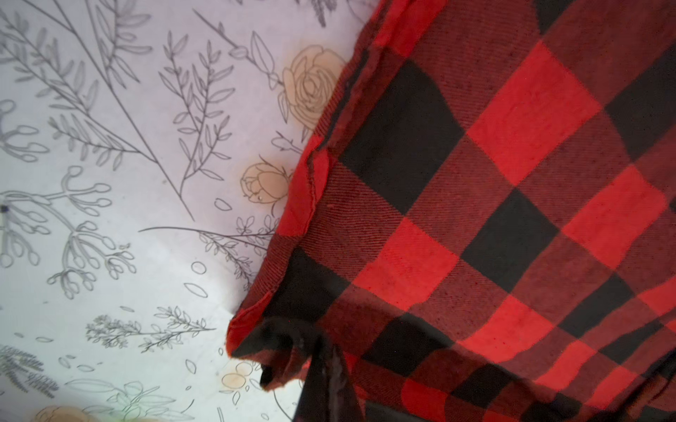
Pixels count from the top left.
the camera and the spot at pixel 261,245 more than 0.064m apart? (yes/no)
yes

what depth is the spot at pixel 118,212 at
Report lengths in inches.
3.6in

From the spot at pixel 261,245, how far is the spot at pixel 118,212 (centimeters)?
5.4cm

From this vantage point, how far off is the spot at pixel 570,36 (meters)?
0.082m

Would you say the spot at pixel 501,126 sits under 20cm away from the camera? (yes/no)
yes

